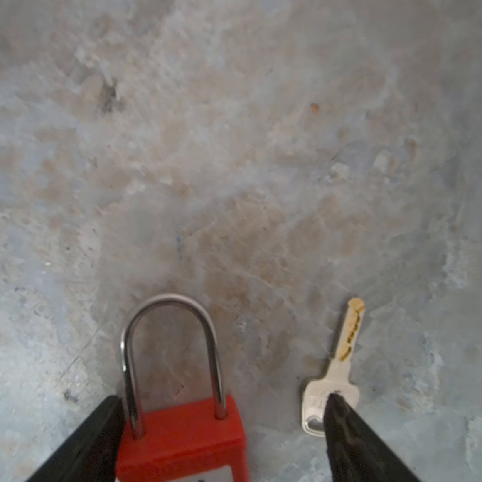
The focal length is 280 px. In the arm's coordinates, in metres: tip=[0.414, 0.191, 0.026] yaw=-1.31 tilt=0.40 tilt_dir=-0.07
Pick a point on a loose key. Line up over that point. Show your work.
Loose key: at (333, 380)
Going straight down, the gripper lands at: (214, 411)
Gap right in the image ≈ 0.048 m
Gap up in the image ≈ 0.002 m
Image right, in the arm's axes = (cos(yaw), sin(yaw)) = (cos(-1.31), sin(-1.31)) = (0.258, -0.966)
Image up, in the arm's axes = (-sin(yaw), cos(yaw)) = (0.966, 0.258)
Move = gap right * image right + gap up * image up = 0.048 * (0.258, -0.966) + 0.002 * (0.966, 0.258) = (0.014, -0.046) m
New position = tip + move = (0.414, 0.191) + (0.014, -0.046) = (0.428, 0.145) m
Distance to move = sqrt(0.014^2 + (-0.046)^2) = 0.048 m
Lined up to begin with (within 0.02 m)? 0.048 >= 0.02, so no
